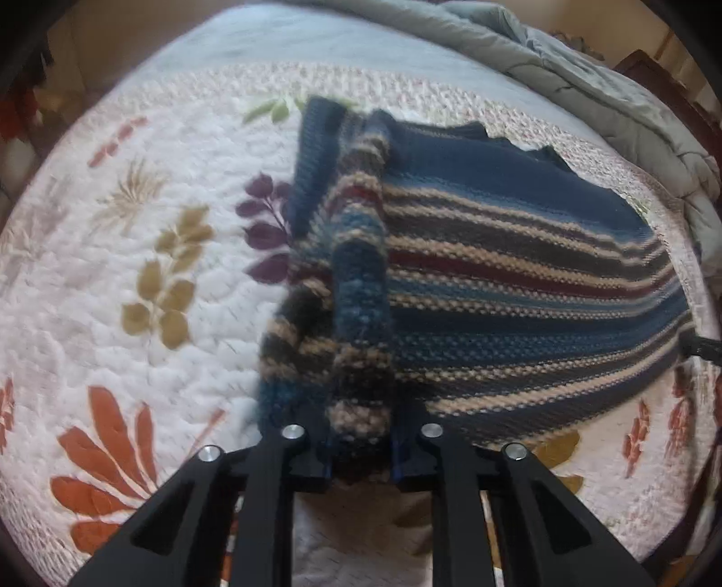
The estimated depth of the spot at (238, 439) from the camera is 0.115 meters.
Measured point to point, the spot at (303, 455) and the spot at (189, 442) are 0.083 meters apart.
In camera coordinates, the spot at (201, 200) has a depth of 0.165 meters.
As the crow flies, the spot at (182, 302) to the spot at (326, 341) is 0.089 meters.
The camera depth at the spot at (182, 302) is 0.135 meters.
Of the spot at (326, 341) and the spot at (303, 455), the shallower in depth is the spot at (303, 455).
